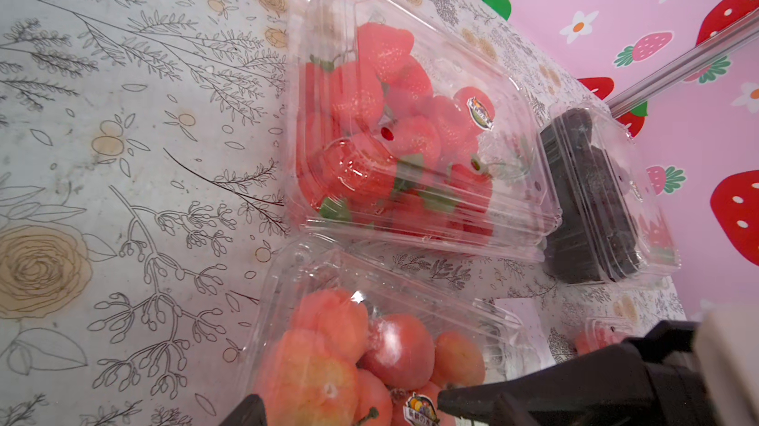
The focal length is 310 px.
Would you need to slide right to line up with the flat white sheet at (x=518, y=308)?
Yes.
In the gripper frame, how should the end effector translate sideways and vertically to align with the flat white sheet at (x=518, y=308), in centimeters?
Right 12.9 centimeters; down 10.7 centimeters.
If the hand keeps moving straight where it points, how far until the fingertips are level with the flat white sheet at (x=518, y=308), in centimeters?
16.8 centimeters.
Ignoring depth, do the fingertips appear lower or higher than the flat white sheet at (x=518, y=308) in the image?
Lower.
